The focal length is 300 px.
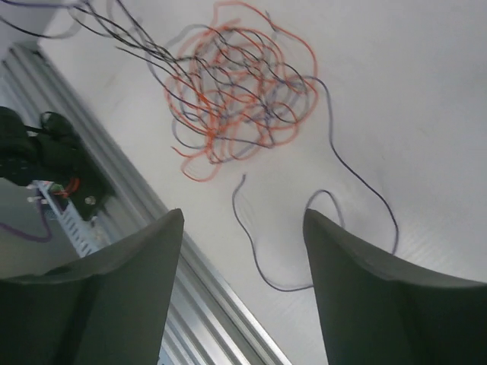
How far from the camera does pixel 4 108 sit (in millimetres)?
375

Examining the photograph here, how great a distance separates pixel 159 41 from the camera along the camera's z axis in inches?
16.95

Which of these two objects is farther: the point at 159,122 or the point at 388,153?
the point at 159,122

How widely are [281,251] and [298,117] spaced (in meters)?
0.153

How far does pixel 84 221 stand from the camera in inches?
18.00

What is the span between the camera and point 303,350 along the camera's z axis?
316 mm

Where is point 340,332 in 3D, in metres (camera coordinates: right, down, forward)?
(0.031, 0.048, 0.096)

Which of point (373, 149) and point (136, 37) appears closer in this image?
point (373, 149)

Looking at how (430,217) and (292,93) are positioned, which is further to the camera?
(292,93)

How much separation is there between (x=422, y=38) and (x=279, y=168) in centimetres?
19.6

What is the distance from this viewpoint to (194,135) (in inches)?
15.43

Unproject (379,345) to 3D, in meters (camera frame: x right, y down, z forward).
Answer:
(0.032, 0.038, 0.070)

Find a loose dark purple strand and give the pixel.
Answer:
[255,251]

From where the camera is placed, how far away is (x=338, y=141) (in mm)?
320

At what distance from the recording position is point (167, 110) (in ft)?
1.355

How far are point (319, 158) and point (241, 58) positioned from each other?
6.42 inches

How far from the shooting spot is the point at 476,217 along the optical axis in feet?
0.874

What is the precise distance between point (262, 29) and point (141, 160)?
239mm
